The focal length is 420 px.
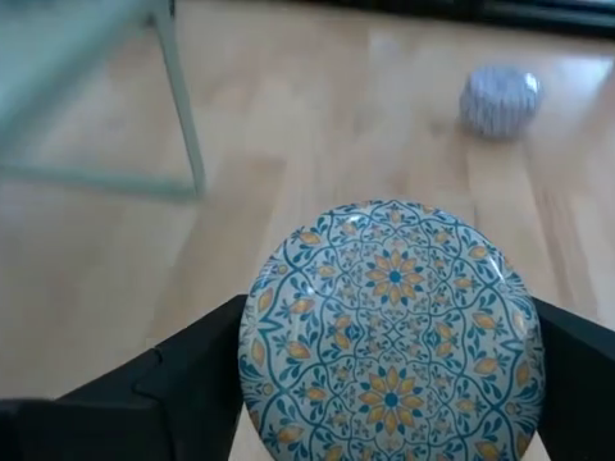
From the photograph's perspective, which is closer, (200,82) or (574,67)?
(200,82)

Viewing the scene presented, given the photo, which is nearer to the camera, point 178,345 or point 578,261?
point 178,345

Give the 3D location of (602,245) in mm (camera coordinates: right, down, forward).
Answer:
(204, 10, 272)

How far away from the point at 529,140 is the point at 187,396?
1.193 feet

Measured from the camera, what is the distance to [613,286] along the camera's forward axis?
9.84 inches

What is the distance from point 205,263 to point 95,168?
126 millimetres

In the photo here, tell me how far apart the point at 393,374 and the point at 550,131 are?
360mm

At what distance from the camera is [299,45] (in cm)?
43.9

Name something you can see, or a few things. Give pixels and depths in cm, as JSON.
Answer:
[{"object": "round blue-and-yellow patterned jar", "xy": [393, 322], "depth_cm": 7.9}]

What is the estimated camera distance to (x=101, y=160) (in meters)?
0.32

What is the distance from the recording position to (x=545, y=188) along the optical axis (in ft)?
1.01

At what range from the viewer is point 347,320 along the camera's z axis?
8.0 centimetres

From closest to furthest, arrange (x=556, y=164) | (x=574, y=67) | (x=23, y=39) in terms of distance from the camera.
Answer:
(x=23, y=39) → (x=556, y=164) → (x=574, y=67)

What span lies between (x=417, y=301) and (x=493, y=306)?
15mm

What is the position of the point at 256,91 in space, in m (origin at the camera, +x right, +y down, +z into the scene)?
(-0.045, -0.127, 0.382)

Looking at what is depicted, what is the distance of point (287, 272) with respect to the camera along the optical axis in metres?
0.09

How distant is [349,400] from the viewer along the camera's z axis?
7.7 cm

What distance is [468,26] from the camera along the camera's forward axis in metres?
0.48
